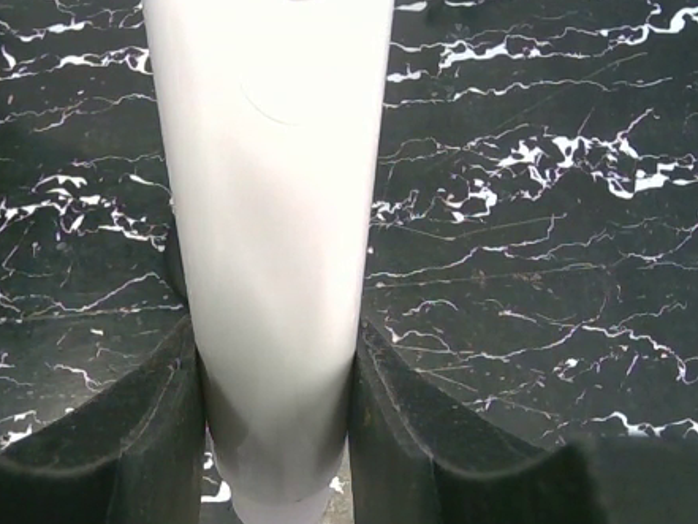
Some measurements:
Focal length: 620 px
(1) How much distance separates the camera from the point at (665, 78)? Use cm. Answer in JSON.
Solution: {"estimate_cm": 54.8}
(2) I'd like to know which is nearer the camera: the point at (293, 331) or the point at (523, 290). Answer in JSON.
Solution: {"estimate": "point at (293, 331)"}
(3) How far does the point at (254, 129) lie from the point of view of this shot? Use cm. Answer in JSON.
Solution: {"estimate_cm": 7.9}
(4) How far does the camera sit from the point at (130, 11)? Use cm. Answer in JSON.
Solution: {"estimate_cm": 49.5}
(5) Give the depth of the point at (393, 239) relative to the camera. Use cm. Answer in JSON.
Solution: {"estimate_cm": 46.6}
(6) I need the actual distance from the point at (293, 331) to the point at (665, 78), not the on-screen one. Use cm. Answer in JSON.
Solution: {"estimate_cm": 54.9}
(7) Taking depth into account, what's the distance between the point at (374, 296) and the point at (254, 129)? Use cm. Answer in JSON.
Solution: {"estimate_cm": 37.5}
(8) So how far away from us is the point at (374, 296) in this picture? Use cm. Answer in JSON.
Solution: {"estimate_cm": 45.1}
